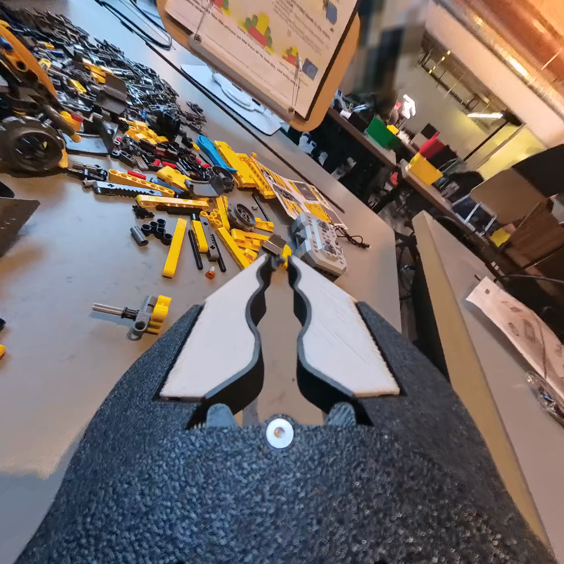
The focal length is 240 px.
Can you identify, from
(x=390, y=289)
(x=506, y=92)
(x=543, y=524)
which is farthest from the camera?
(x=506, y=92)

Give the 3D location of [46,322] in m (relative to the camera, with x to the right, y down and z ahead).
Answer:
(-0.133, 0.023, 0.133)

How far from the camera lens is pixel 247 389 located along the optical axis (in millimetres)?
69

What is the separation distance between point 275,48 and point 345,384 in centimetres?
60.6

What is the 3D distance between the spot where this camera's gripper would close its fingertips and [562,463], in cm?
27.9

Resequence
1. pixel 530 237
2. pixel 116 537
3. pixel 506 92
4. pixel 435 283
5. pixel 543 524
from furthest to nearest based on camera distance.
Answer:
pixel 506 92
pixel 530 237
pixel 435 283
pixel 543 524
pixel 116 537

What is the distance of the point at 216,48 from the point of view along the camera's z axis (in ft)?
1.36

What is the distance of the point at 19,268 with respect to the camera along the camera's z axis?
141 mm

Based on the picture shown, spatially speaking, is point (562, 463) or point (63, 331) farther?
point (562, 463)

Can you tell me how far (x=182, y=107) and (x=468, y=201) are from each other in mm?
1870

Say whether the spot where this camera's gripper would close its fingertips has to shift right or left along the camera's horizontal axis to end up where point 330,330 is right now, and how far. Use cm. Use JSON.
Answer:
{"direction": "right", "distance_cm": 1.8}

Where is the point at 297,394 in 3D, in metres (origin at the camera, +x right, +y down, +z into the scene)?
(0.013, 0.092, 0.192)

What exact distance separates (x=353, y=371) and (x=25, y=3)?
59.5 centimetres

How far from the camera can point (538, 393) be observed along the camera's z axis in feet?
0.81

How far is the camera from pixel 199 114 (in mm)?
406

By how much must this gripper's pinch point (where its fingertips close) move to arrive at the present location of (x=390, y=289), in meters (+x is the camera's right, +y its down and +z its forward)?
(0.189, 0.028, 0.259)

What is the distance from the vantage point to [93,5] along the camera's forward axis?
0.44 m

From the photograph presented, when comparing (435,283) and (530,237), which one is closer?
(435,283)

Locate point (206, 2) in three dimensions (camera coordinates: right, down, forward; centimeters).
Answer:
(-12.6, -46.7, 39.6)

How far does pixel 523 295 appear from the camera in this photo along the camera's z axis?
1.737 ft

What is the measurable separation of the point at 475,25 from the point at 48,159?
735.9cm

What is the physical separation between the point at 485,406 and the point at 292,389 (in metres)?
0.16

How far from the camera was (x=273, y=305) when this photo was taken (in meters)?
0.24

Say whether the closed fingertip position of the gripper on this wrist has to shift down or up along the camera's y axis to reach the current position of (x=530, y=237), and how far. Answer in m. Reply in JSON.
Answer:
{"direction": "up", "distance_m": 0.089}

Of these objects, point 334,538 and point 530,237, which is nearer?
point 334,538

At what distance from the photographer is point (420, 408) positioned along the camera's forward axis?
60 mm

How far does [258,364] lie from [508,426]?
0.737 feet
